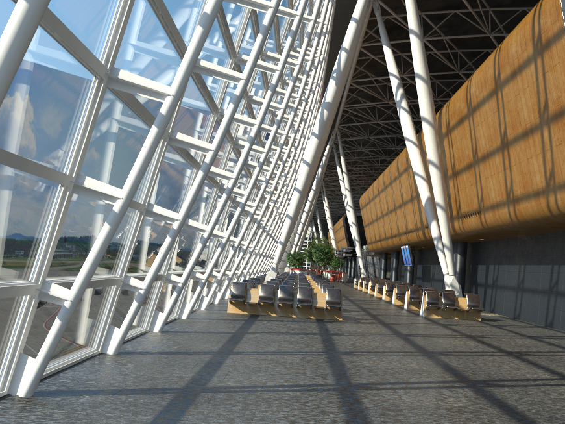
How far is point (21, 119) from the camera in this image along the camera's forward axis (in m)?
4.62

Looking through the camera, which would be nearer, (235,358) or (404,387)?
(404,387)

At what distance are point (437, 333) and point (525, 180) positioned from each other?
202 inches

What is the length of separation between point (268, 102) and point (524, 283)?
13592mm

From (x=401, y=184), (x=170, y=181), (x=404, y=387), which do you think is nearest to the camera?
(x=404, y=387)

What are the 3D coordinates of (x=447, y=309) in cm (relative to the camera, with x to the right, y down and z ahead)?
(557, 328, 1911)

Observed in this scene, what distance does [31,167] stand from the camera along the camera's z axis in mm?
4833

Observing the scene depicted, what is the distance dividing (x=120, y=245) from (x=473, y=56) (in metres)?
41.4

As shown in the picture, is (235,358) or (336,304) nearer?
(235,358)

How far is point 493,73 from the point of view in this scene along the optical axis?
55.7 ft

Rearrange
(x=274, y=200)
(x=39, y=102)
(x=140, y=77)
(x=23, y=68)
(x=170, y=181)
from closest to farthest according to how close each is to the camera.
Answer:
1. (x=23, y=68)
2. (x=39, y=102)
3. (x=140, y=77)
4. (x=170, y=181)
5. (x=274, y=200)

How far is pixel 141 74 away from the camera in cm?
691

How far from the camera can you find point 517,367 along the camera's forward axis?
9.44m

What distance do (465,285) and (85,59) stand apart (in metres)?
25.1

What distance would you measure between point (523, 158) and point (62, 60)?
44.9ft

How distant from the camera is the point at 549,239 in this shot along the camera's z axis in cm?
1868

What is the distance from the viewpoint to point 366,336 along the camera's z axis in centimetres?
1251

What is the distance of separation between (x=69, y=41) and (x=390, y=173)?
31756mm

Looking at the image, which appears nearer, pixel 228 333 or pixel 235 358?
pixel 235 358

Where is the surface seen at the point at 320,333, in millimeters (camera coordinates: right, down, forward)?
(831, 2672, 12431)

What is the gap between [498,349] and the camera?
38.0 feet

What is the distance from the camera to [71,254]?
6.37m

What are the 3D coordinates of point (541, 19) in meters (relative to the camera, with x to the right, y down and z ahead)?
(5.98, -4.42, 13.73)
